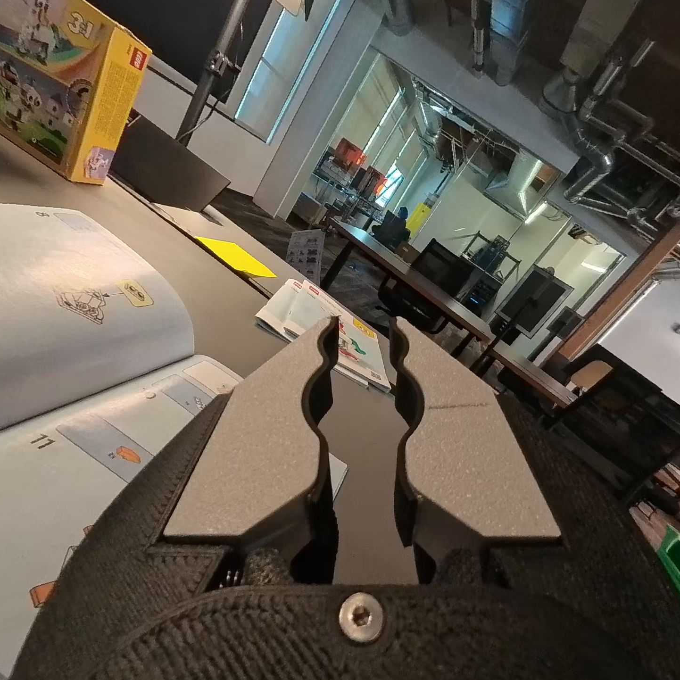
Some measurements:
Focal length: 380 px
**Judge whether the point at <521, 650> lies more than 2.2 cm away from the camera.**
Yes.

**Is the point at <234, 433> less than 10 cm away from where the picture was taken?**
Yes.

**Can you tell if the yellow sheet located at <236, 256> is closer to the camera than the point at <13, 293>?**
No.

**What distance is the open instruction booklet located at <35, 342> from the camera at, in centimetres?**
16.9

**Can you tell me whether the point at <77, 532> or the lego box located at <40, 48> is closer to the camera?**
point at <77, 532>

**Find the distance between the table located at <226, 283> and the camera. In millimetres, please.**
397

